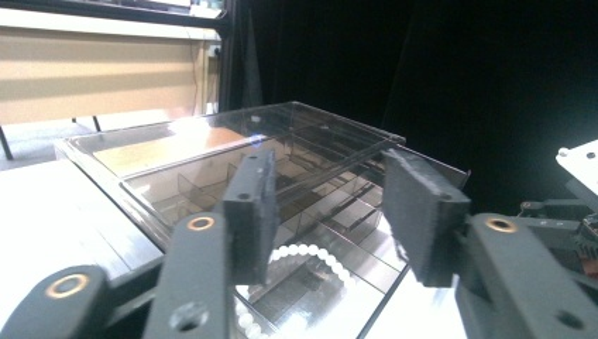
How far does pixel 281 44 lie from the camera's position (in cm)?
125.7

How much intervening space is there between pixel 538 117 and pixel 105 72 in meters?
1.60

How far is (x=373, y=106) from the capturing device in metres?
1.11

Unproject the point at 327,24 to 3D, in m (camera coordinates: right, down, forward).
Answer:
(0.109, -0.550, 1.158)

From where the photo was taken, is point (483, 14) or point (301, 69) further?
point (301, 69)

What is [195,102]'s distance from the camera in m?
1.70

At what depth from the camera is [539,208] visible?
10.05 inches

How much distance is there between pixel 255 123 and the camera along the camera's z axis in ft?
0.96

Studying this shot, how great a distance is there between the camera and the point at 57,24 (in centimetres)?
113.8

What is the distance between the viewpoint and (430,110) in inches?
38.63

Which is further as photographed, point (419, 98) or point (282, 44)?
point (282, 44)

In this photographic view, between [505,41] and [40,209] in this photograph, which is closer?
[40,209]

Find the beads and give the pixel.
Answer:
[310,253]

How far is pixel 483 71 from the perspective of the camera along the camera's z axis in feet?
2.87

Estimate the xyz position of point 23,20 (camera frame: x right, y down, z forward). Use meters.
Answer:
(-0.972, -0.525, 1.074)

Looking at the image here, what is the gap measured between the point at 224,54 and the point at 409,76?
31.79 inches

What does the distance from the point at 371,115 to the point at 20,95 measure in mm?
1320

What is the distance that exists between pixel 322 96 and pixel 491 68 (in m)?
0.59
